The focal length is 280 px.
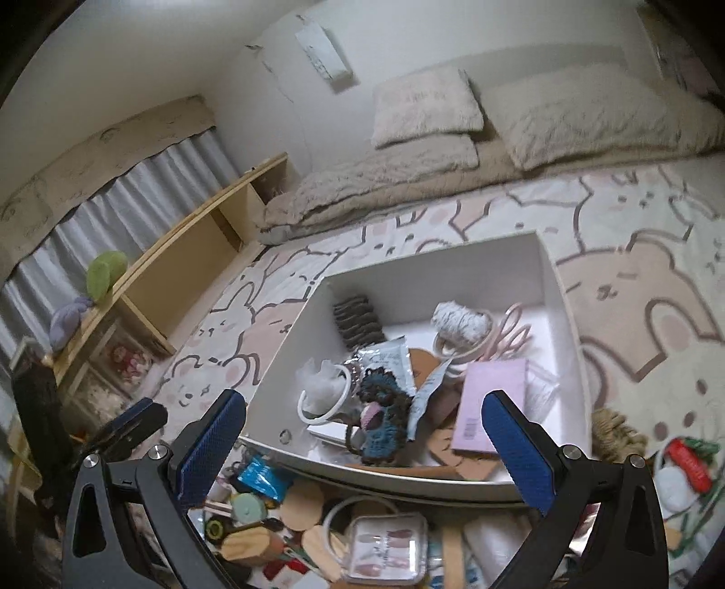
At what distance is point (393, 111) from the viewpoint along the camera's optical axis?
780 mm

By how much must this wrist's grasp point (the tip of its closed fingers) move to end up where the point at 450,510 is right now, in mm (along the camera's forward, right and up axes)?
(62, 74, -138)

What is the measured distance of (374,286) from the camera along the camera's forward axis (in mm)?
397

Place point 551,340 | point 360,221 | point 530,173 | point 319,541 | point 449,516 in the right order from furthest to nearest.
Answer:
point 360,221, point 530,173, point 551,340, point 319,541, point 449,516

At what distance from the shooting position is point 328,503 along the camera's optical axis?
251 millimetres

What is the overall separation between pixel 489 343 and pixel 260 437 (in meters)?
0.280

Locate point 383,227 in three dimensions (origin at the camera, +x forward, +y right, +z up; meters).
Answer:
(0.744, 0.050, 0.230)

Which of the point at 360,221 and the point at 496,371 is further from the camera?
the point at 360,221

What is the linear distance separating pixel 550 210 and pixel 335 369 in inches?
20.86

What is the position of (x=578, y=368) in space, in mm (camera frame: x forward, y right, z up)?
(150, 148, -39)

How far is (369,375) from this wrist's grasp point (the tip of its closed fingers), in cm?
19.2

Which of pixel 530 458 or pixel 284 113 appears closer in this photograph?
pixel 530 458

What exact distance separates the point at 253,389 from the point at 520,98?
1.091 m

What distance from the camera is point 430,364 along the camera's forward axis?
0.344m

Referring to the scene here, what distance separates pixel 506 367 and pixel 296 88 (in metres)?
1.371

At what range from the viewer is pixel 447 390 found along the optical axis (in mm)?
264

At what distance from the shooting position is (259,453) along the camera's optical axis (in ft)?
1.056

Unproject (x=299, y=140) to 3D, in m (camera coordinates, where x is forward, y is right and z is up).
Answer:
(1.160, -0.324, 0.840)

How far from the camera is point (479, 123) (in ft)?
2.275

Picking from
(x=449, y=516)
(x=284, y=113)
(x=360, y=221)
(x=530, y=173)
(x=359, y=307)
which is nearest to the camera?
(x=449, y=516)

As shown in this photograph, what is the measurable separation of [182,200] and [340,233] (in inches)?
33.22

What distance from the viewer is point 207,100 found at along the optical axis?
102.2 centimetres

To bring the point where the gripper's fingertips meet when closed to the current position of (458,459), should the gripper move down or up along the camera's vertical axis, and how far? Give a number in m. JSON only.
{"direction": "down", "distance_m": 0.102}

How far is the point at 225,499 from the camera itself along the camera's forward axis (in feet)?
0.978

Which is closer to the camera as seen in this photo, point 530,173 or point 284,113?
point 530,173

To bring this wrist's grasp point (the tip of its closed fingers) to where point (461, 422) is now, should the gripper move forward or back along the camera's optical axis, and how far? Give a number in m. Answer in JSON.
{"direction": "forward", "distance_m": 0.111}

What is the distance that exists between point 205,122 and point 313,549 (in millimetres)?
1738
